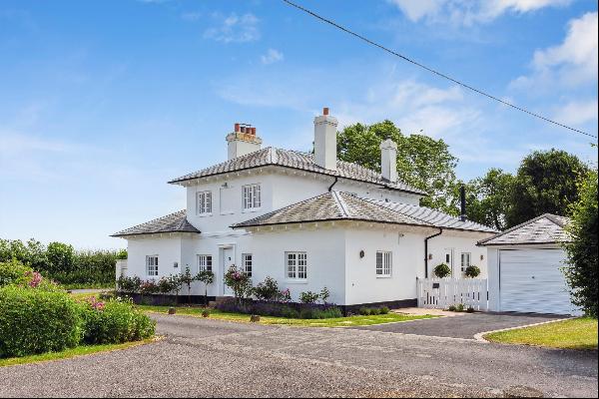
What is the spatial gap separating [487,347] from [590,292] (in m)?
2.55

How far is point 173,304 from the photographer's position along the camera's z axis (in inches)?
1158

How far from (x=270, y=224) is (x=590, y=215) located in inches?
561

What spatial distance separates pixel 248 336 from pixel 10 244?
29.7 m

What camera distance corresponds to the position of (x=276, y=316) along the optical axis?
23266 millimetres

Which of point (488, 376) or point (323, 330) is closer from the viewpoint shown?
point (488, 376)

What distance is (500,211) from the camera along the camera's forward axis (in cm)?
5397

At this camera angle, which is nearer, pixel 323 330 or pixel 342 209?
pixel 323 330

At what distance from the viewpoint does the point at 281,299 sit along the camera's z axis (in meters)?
24.8

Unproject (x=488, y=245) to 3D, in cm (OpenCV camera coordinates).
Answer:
(730, 179, 2317)

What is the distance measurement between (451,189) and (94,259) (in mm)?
30716

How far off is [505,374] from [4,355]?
10968 mm

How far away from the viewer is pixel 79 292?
126 ft

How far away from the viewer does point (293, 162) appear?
28547 mm

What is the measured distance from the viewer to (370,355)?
12836 mm

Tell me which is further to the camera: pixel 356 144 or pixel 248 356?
pixel 356 144

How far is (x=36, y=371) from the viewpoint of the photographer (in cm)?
1191

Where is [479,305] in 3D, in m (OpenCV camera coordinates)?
(7.21, 4.25, 24.02)

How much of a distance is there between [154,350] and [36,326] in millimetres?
2757

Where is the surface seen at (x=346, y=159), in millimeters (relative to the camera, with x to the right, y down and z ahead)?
(3950, -3368, 50000)

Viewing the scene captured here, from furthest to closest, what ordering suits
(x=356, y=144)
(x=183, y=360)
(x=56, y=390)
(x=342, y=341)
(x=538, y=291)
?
(x=356, y=144) → (x=538, y=291) → (x=342, y=341) → (x=183, y=360) → (x=56, y=390)

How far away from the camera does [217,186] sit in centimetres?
3017

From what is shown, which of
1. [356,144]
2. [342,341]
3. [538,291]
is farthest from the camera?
[356,144]
